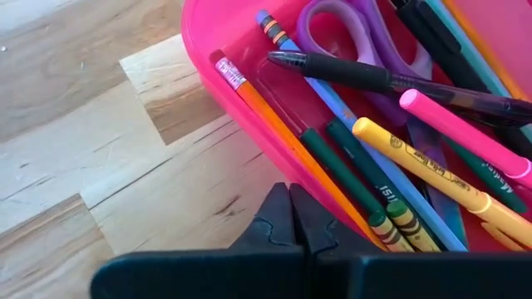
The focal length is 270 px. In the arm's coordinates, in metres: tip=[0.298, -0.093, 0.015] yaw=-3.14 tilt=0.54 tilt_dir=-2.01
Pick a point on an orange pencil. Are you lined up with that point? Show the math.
Orange pencil: pixel (283, 136)
Going straight down, the gripper lands at: (280, 197)
Gap right in the picture ≈ -0.005 m
Gap up in the picture ≈ 0.025 m
Picture right, in the arm's axes = (cos(yaw), sin(yaw)) = (cos(-3.14), sin(-3.14)) = (-1.000, -0.002)
Picture up, in the arm's axes = (-sin(yaw), cos(yaw)) = (0.002, -1.000)
Move = gap right × picture right + gap up × picture up = -0.005 × (-1.000, -0.002) + 0.025 × (0.002, -1.000) = (0.005, -0.025) m
New position = tip + move = (0.298, -0.093) + (0.005, -0.025) = (0.303, -0.118) m
Length of the move = √(0.005² + (-0.025)²) = 0.025 m
Lined up (within 0.02 m)? 0.025 ≥ 0.02, so no
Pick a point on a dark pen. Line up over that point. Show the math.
Dark pen: pixel (375, 79)
Going straight down, the gripper lands at: (280, 197)
Gap right in the picture ≈ 0.033 m
Gap up in the picture ≈ 0.049 m
Picture right, in the arm's axes = (cos(yaw), sin(yaw)) = (cos(-3.14), sin(-3.14)) = (-1.000, -0.002)
Picture up, in the arm's axes = (-sin(yaw), cos(yaw)) = (0.002, -1.000)
Move = gap right × picture right + gap up × picture up = 0.033 × (-1.000, -0.002) + 0.049 × (0.002, -1.000) = (-0.033, -0.049) m
New position = tip + move = (0.298, -0.093) + (-0.033, -0.049) = (0.265, -0.142) m
Length of the move = √((-0.033)² + (-0.049)²) = 0.059 m
Lined up before the move (within 0.02 m)? 0.059 ≥ 0.02, so no
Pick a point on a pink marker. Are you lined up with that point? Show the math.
Pink marker: pixel (461, 132)
Going straight down, the gripper lands at: (280, 197)
Gap right in the picture ≈ 0.064 m
Gap up in the picture ≈ 0.026 m
Picture right, in the arm's axes = (cos(yaw), sin(yaw)) = (cos(-3.14), sin(-3.14)) = (-1.000, -0.002)
Picture up, in the arm's axes = (-sin(yaw), cos(yaw)) = (0.002, -1.000)
Move = gap right × picture right + gap up × picture up = 0.064 × (-1.000, -0.002) + 0.026 × (0.002, -1.000) = (-0.064, -0.026) m
New position = tip + move = (0.298, -0.093) + (-0.064, -0.026) = (0.234, -0.119) m
Length of the move = √((-0.064)² + (-0.026)²) = 0.069 m
Lined up (within 0.02 m)? 0.069 ≥ 0.02, so no
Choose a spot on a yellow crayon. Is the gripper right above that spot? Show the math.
Yellow crayon: pixel (424, 166)
Going straight down, the gripper lands at: (280, 197)
Gap right in the picture ≈ 0.051 m
Gap up in the picture ≈ 0.013 m
Picture right, in the arm's axes = (cos(yaw), sin(yaw)) = (cos(-3.14), sin(-3.14)) = (-1.000, -0.002)
Picture up, in the arm's axes = (-sin(yaw), cos(yaw)) = (0.002, -1.000)
Move = gap right × picture right + gap up × picture up = 0.051 × (-1.000, -0.002) + 0.013 × (0.002, -1.000) = (-0.051, -0.013) m
New position = tip + move = (0.298, -0.093) + (-0.051, -0.013) = (0.247, -0.106) m
Length of the move = √((-0.051)² + (-0.013)²) = 0.053 m
Lined up (within 0.02 m)? 0.053 ≥ 0.02, so no
